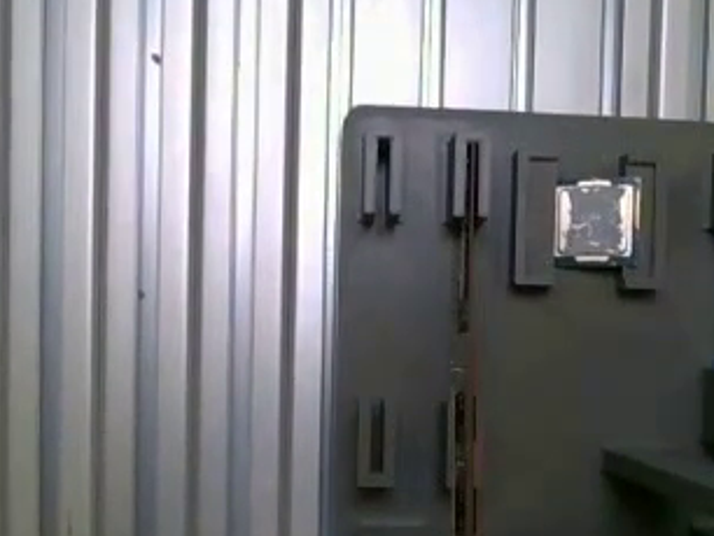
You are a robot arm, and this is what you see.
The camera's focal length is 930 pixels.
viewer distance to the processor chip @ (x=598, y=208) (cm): 38.4
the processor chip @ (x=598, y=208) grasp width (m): 0.033
